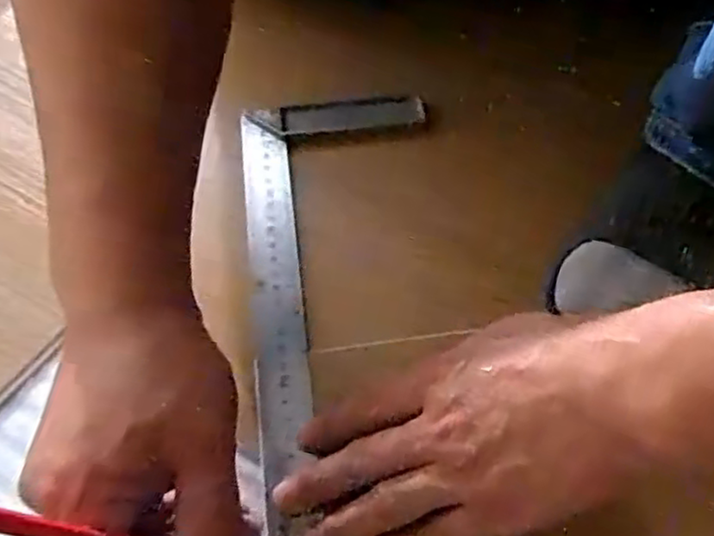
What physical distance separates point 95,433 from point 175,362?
0.04 meters

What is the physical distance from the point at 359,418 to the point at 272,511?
61mm

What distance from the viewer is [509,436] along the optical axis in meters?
0.27

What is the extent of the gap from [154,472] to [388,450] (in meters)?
0.10

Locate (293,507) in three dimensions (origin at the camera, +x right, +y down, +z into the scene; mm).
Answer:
(-30, 115, 323)

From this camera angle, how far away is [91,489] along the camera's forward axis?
0.825 feet

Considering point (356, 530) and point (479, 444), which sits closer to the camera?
point (479, 444)

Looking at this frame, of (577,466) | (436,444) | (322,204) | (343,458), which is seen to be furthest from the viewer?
(322,204)

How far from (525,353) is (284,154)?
9.43 inches

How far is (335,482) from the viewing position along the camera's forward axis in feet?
1.03

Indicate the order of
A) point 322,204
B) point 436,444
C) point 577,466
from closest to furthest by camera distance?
point 577,466
point 436,444
point 322,204

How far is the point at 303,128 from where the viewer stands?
466 millimetres

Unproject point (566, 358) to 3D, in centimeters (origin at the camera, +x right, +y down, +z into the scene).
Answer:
(8.4, 3.6, 26.4)

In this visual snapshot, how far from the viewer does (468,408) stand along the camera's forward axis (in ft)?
0.92

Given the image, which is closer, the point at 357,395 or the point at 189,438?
the point at 189,438

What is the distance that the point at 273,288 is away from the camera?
0.40m

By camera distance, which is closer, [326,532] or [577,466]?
[577,466]

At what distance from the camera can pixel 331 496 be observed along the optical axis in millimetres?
314

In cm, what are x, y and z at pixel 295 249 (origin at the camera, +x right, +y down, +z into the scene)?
(-3.6, -1.0, 41.8)

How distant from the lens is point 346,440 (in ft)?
1.07

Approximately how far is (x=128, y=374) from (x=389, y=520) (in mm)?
126

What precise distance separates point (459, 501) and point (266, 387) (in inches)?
5.24

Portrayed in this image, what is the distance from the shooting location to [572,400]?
0.25 m
